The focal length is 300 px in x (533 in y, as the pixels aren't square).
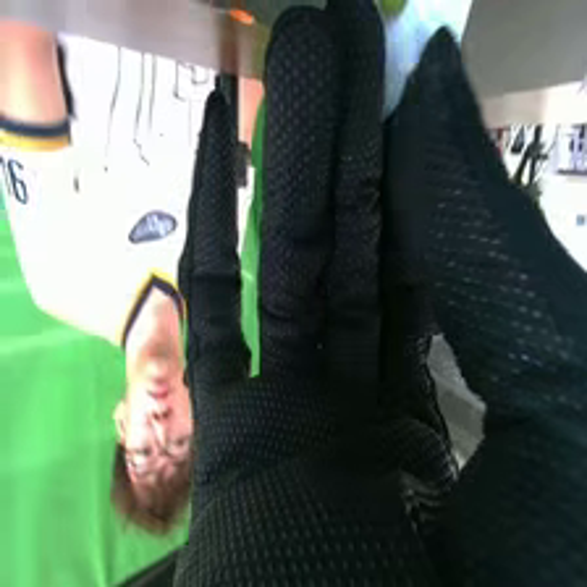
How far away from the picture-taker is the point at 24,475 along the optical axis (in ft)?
3.45

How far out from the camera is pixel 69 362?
1.11 meters

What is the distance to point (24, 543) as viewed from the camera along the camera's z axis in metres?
1.07

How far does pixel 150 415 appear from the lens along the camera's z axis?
0.68 meters

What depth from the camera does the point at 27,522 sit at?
1.07 metres

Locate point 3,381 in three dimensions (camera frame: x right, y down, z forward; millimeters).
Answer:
(-984, 170, 990)

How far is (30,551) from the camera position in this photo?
1.08 m

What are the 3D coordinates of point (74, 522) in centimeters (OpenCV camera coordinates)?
(-88.6, 52.1, 117.3)

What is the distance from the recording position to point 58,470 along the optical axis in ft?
3.67

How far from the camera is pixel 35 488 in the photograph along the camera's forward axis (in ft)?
3.53

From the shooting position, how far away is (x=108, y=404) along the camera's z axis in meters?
1.22
